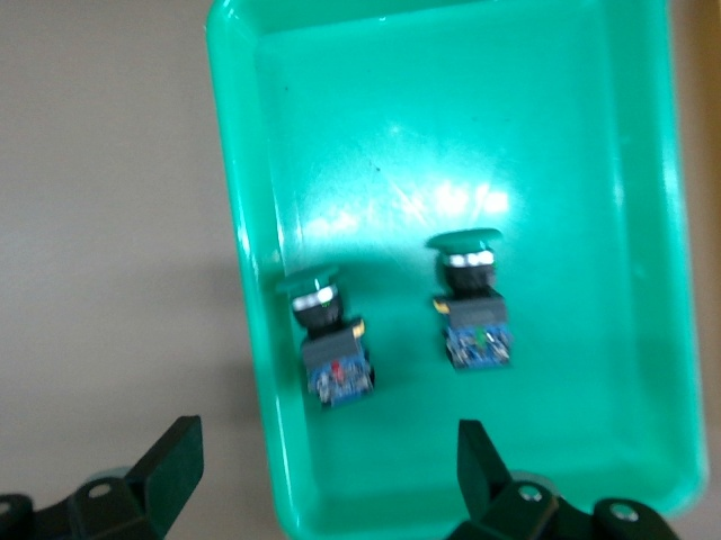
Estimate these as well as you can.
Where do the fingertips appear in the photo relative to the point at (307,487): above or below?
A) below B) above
B
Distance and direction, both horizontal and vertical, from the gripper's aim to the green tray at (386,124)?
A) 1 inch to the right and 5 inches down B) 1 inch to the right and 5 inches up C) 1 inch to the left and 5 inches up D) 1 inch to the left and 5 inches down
B
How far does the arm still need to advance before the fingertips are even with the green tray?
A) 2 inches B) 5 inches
B
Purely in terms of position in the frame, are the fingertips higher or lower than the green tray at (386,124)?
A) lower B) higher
A
